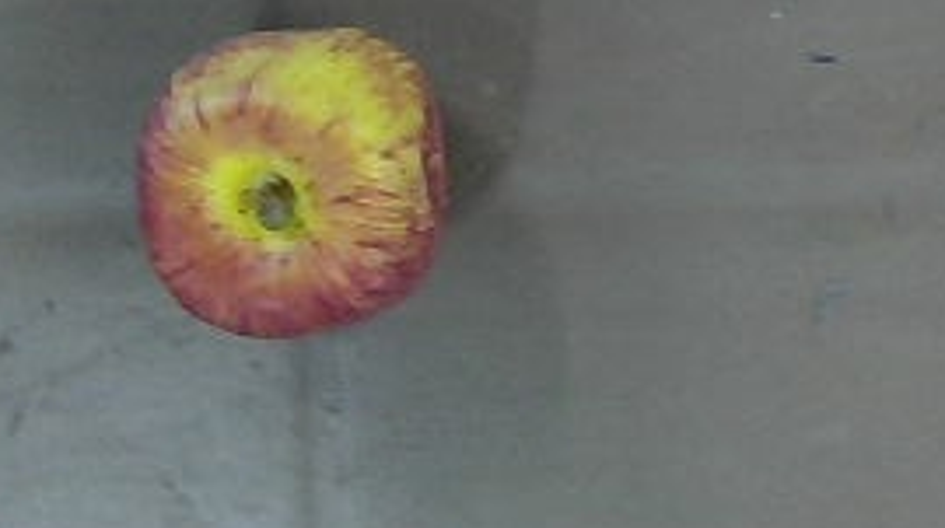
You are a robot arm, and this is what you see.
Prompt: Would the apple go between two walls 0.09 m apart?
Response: Yes.

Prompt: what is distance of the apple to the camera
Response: 0.340 m.

